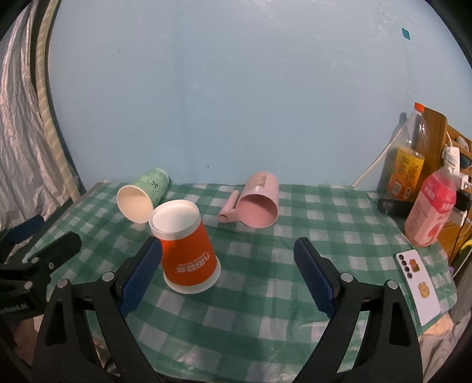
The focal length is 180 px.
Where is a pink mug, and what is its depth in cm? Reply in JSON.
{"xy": [256, 208], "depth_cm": 34.8}
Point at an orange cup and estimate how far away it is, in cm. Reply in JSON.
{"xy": [191, 264], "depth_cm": 19.7}
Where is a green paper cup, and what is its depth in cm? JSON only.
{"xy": [136, 198], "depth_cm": 36.7}
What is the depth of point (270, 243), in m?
0.290
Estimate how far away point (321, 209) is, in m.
0.355
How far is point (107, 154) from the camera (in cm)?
46.4
